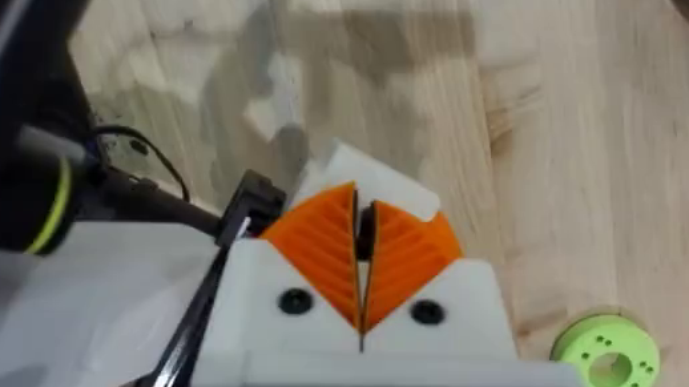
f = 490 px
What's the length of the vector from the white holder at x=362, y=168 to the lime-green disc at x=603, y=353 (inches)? 14.0
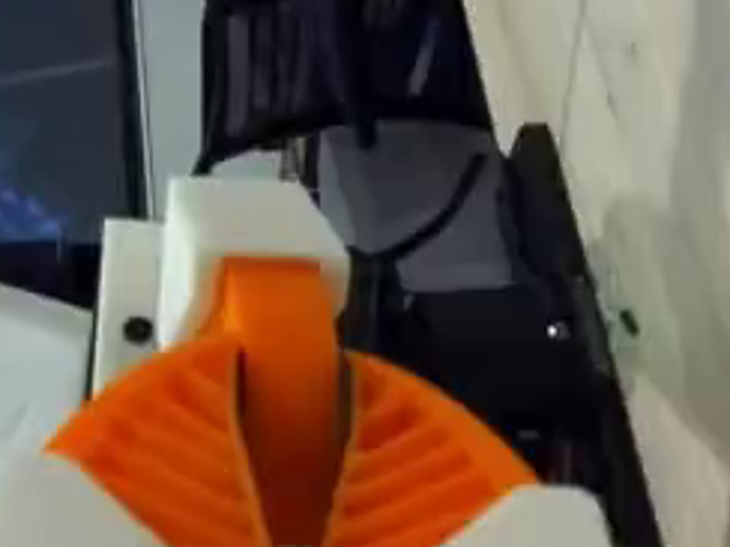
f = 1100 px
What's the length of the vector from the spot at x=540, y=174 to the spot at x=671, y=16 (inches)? 4.8
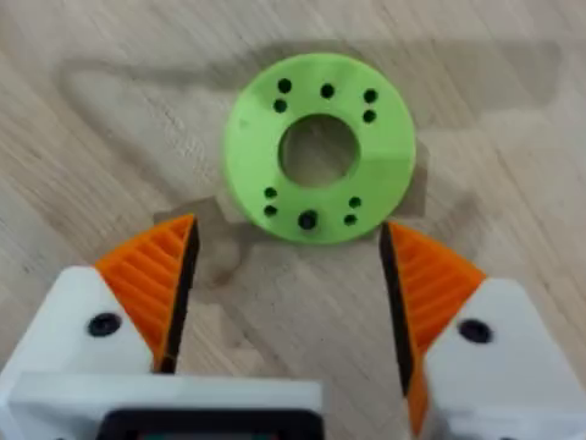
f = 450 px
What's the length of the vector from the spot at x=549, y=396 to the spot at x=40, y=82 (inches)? 9.5
